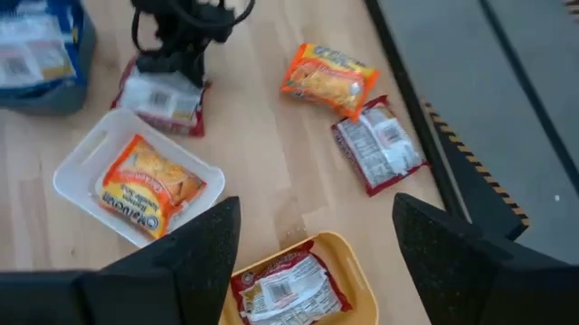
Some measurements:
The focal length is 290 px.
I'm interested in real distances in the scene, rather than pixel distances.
From the spot at x=188, y=185 to the spot at x=200, y=123 it is 11.4 centimeters.
Relative to the camera, the spot at x=168, y=60 sits at a depth of 38.8 centimeters.
The straight-line distance between the spot at x=474, y=263 and the spot at x=560, y=148 is 200.3 centimeters.
